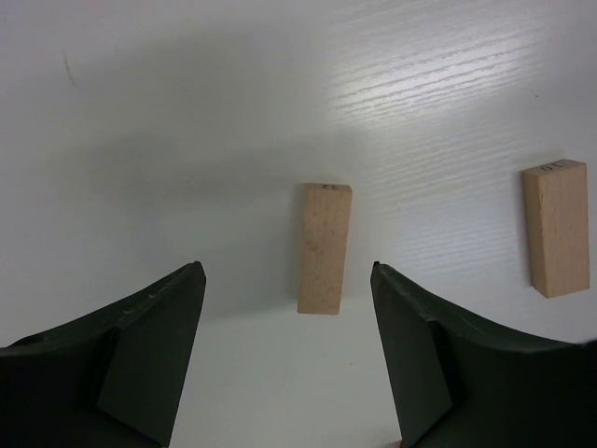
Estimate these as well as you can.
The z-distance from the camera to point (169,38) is 0.177 metres.
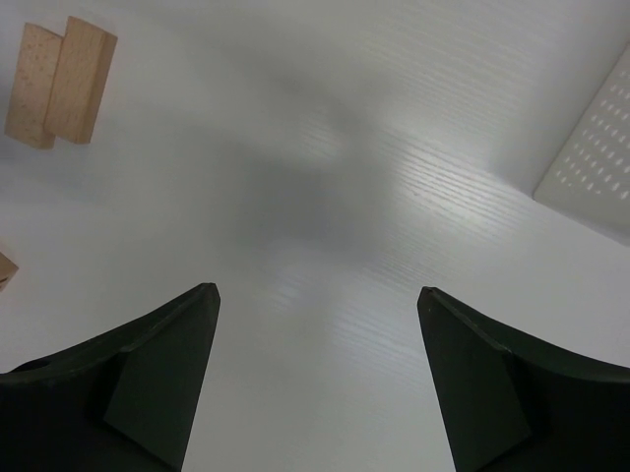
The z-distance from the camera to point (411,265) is 0.275 metres.
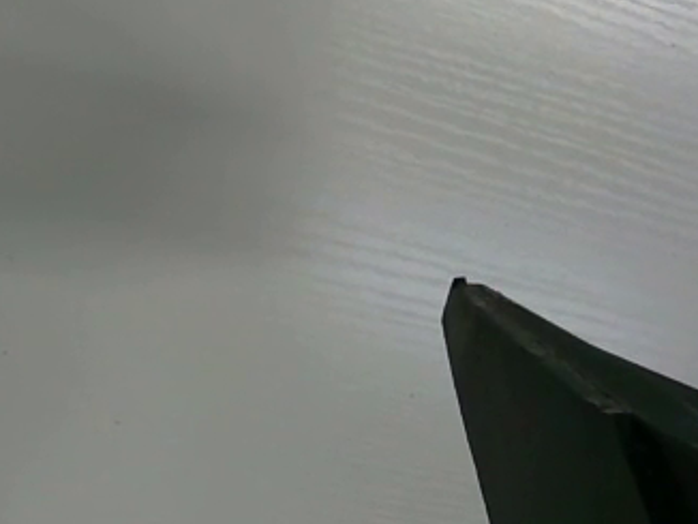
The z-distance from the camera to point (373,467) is 0.276 metres.
